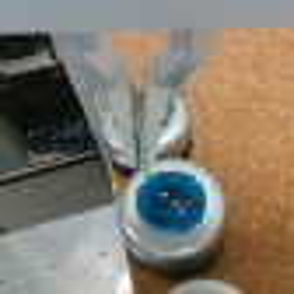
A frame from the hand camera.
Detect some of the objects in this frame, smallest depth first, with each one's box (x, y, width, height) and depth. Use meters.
1. silver round container: [119, 158, 109, 115], 0.209 m
2. blue gel disc: [136, 172, 70, 62], 0.212 m
3. silver round container: [98, 94, 91, 74], 0.255 m

